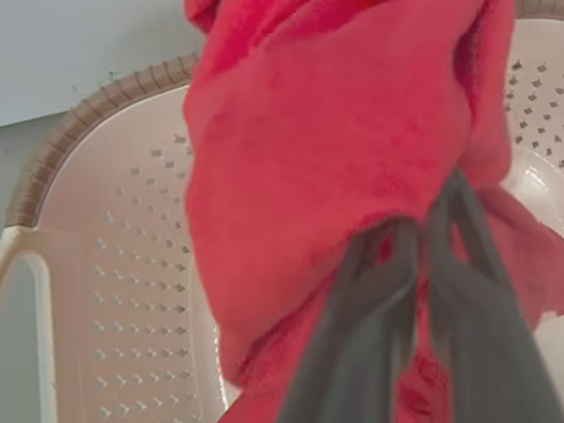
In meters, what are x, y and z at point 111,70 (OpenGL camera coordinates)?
(-0.098, 0.083, -0.391)

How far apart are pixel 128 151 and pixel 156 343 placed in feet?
0.369

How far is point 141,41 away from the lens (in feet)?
1.189

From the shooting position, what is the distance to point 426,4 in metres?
0.124

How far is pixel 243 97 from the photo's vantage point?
0.417ft

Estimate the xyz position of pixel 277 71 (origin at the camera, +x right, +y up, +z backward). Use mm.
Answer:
(-1, 28, -125)

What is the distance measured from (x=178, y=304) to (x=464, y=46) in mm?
301

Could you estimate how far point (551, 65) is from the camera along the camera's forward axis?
11.34 inches

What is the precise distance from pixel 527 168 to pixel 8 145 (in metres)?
0.354

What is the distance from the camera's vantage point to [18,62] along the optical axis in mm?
371

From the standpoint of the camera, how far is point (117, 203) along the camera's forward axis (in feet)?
1.118

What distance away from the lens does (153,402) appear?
14.16 inches

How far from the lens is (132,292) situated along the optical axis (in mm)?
361

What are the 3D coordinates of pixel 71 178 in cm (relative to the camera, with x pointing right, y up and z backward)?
(-9.1, 1.6, -30.8)

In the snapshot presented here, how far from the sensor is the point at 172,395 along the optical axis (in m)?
0.376
